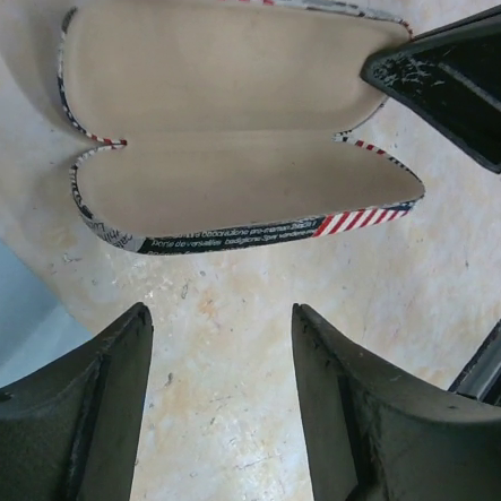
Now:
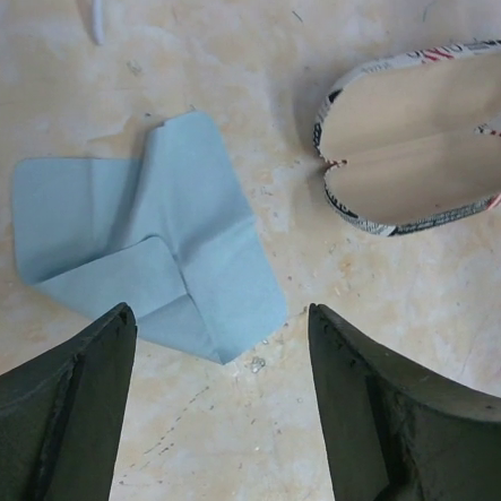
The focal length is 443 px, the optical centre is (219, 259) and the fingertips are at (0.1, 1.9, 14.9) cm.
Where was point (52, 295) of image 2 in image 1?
out of view
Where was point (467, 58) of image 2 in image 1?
[297, 11]
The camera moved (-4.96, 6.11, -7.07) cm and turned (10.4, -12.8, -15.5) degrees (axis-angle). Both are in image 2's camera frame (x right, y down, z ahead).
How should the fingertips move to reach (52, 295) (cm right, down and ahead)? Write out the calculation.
Match in image 1: out of view, so can't triangulate
Depth by eye ~ 21.0 cm
Right of the camera = (x - centre x) * depth / focal length = (52 - 219) * 21.0 / 443 = -7.9 cm
Down from the camera = (y - centre y) * depth / focal length = (295 - 259) * 21.0 / 443 = 1.7 cm
From the fingertips = (right, down, depth) - fingertips = (-7.9, 1.7, 21.0) - (0.1, 1.9, 14.9) = (-8.0, -0.2, 6.1) cm
Between the fingers? no
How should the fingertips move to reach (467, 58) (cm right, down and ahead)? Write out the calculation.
Match in image 1: (297, 11)
Lens distortion: small
With the camera's turn undone = (297, 11) rotated by (-10.4, 12.8, 15.5) degrees = (449, 134)
Disparity in y = 134 - 58 = 76 px
Pixels from centre = 134 - 259 = -125 px
Depth = (focal length * move down - pixels from centre * move ahead) / disparity = (443 * 6.11 - (-125) * (-7.07)) / 76 = (2706.73 - 883.75) / 76 = 1822.98 / 76 = 24.0 cm
Right of the camera ~ 13.6 cm
Down from the camera ~ -11.1 cm
From the fingertips = (right, down, depth) - fingertips = (13.6, -11.1, 24.0) - (0.1, 1.9, 14.9) = (13.5, -13.0, 9.1) cm
Between the fingers? no
